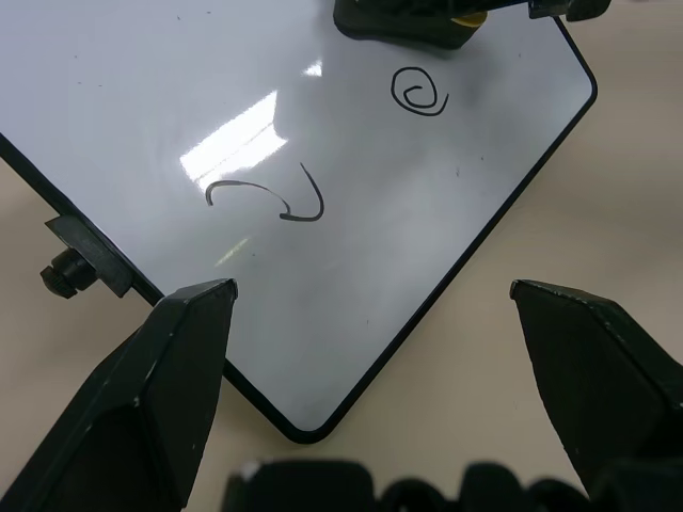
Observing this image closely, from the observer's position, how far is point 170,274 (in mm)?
151

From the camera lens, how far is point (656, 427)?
0.06 meters

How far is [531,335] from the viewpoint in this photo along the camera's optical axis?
97 millimetres

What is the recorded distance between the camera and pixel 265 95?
0.17 metres

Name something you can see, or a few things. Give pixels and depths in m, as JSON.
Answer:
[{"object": "small spiral", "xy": [419, 91], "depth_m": 0.206}, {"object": "curly squiggle", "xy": [303, 219], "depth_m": 0.174}]

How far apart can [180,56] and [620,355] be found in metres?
0.17

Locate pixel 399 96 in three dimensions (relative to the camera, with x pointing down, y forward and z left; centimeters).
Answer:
(-7.7, 20.0, -2.8)

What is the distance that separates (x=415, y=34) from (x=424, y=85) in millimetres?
23

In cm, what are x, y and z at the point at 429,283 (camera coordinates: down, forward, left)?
(1.2, 19.6, -4.1)

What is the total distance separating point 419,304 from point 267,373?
0.246 feet

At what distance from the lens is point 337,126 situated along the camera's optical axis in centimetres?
18.5

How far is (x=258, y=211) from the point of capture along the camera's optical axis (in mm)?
166

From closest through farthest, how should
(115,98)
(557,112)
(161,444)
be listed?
1. (161,444)
2. (115,98)
3. (557,112)

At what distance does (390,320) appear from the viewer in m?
0.18

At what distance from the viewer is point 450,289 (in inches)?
8.13

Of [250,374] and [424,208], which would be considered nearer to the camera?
[250,374]

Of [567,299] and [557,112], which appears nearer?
[567,299]

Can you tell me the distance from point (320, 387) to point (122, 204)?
101mm
